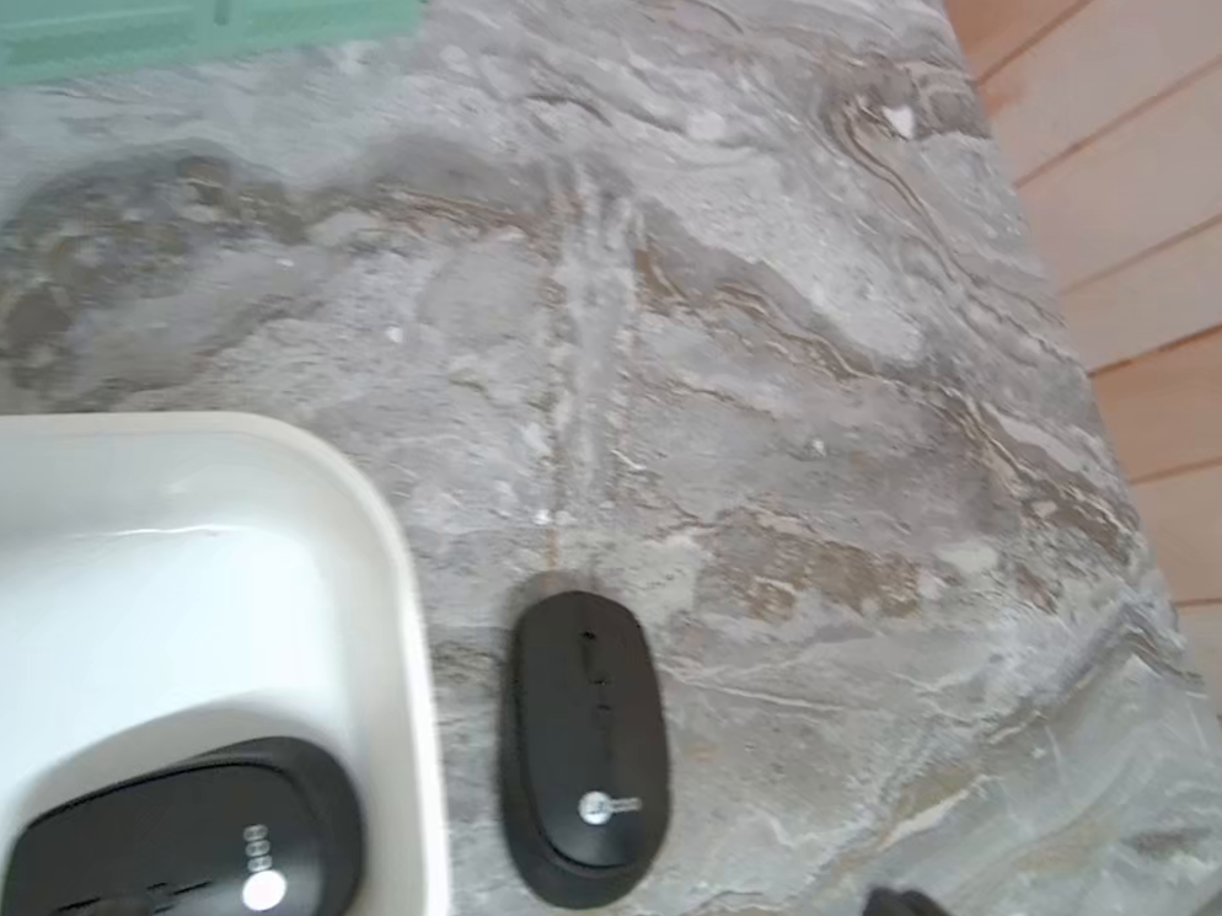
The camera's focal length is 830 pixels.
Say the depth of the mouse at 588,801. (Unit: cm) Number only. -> 27.3
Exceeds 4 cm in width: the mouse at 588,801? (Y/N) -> Y.
